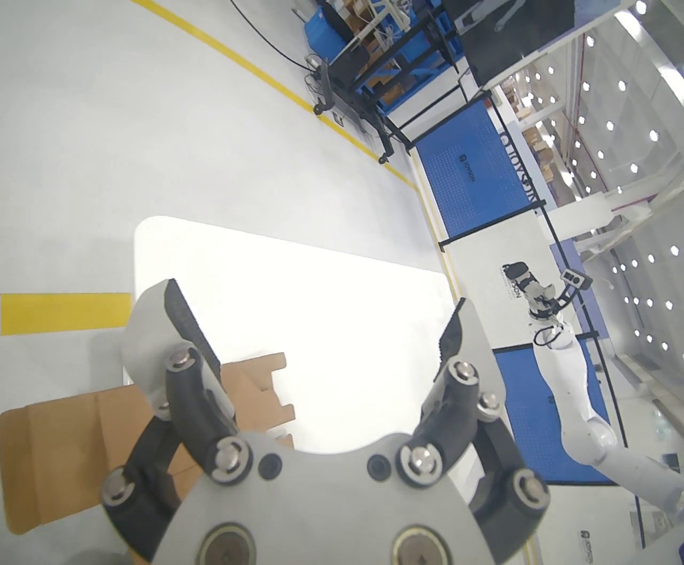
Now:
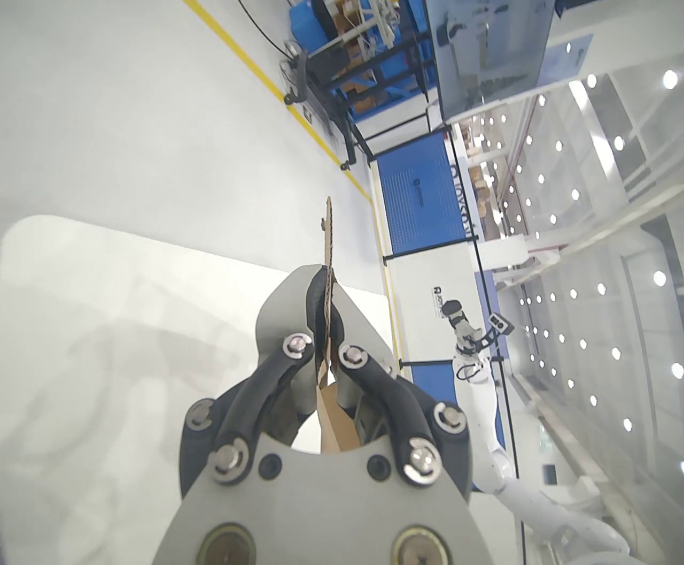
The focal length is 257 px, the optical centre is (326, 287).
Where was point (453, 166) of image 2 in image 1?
[502, 133]
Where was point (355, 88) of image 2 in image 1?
[380, 80]
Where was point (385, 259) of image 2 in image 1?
[441, 244]
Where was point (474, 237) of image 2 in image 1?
[541, 203]
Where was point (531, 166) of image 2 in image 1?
[595, 114]
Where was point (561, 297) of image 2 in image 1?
[661, 257]
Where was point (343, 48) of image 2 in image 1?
[361, 46]
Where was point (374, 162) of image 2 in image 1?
[413, 149]
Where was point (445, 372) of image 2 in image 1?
[530, 354]
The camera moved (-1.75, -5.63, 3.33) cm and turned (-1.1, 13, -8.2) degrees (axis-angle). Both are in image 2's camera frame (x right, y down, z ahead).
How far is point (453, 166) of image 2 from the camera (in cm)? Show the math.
Same point in image 1: (502, 133)
Lens distortion: too large to triangulate
Depth by eye ≈ 319.5 cm
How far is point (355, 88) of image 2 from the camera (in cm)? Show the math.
Same point in image 1: (380, 80)
Lens distortion: too large to triangulate
Depth by eye ≈ 252.1 cm
